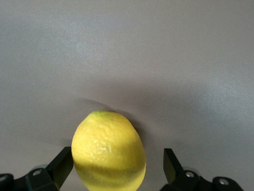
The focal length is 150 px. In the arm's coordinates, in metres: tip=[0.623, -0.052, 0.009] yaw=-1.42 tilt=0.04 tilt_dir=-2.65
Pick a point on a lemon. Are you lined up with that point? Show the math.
Lemon: at (108, 150)
Where the gripper would land: (118, 155)
Gap right in the image: about -0.005 m
Gap up in the image: about 0.025 m
Image right, in the arm's axes = (cos(yaw), sin(yaw)) = (cos(-1.42), sin(-1.42)) = (0.150, -0.989)
Image up, in the arm's axes = (-sin(yaw), cos(yaw)) = (0.989, 0.150)
Move = gap right * image right + gap up * image up = -0.005 * (0.150, -0.989) + 0.025 * (0.989, 0.150) = (0.024, 0.009) m
Target = tip + move = (0.623, -0.052) + (0.024, 0.009) = (0.647, -0.043) m
Length of the move = sqrt(0.024^2 + 0.009^2) = 0.026 m
Lined up (within 0.02 m)? 0.026 >= 0.02, so no
